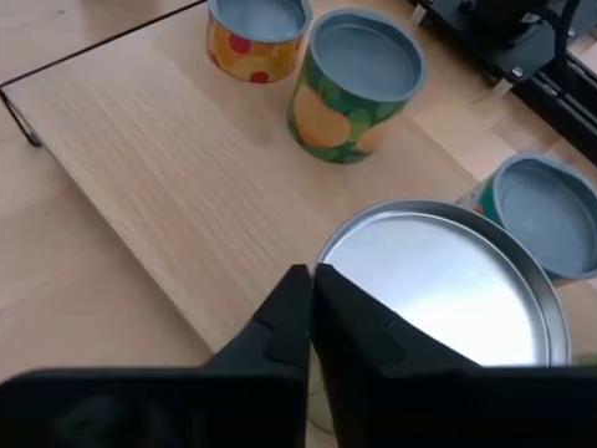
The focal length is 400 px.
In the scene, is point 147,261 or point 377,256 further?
point 147,261

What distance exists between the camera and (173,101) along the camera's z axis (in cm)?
23.7

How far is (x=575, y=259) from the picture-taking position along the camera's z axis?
0.629 ft

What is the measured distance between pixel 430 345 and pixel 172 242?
0.158 m

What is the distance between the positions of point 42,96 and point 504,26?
1.245 ft

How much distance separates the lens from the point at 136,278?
0.231 meters

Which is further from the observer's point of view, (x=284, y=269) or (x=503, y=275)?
(x=284, y=269)

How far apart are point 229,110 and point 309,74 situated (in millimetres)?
59

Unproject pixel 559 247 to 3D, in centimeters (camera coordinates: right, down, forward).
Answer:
(12.0, 1.1, 19.4)

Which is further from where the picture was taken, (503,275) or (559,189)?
(559,189)

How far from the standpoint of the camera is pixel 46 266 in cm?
22.1

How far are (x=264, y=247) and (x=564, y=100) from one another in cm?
32.9

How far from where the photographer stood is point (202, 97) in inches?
9.56

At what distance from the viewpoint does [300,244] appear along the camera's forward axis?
0.714 ft

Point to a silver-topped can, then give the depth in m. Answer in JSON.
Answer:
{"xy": [442, 293], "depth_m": 0.122}

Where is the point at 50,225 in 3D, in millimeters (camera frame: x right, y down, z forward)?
(-147, 1, 231)

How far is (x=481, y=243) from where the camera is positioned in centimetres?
13.3

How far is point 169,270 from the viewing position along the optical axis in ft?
0.636
